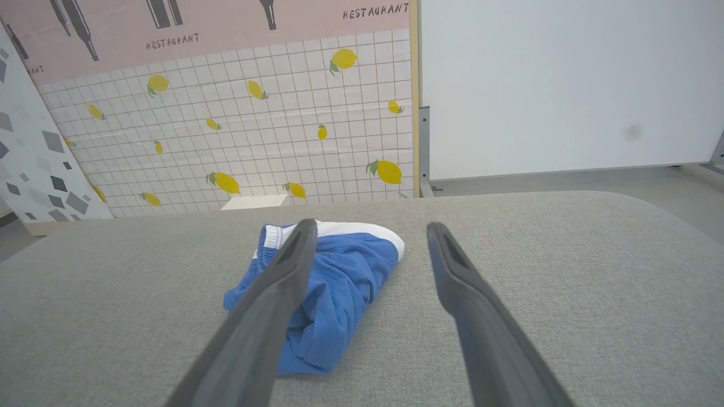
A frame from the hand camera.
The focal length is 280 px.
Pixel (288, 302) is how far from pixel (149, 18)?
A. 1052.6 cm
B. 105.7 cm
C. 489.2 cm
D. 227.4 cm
B.
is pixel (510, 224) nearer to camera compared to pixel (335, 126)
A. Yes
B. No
A.
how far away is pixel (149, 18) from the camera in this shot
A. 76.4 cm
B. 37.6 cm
A.
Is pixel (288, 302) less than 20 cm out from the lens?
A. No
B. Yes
B.
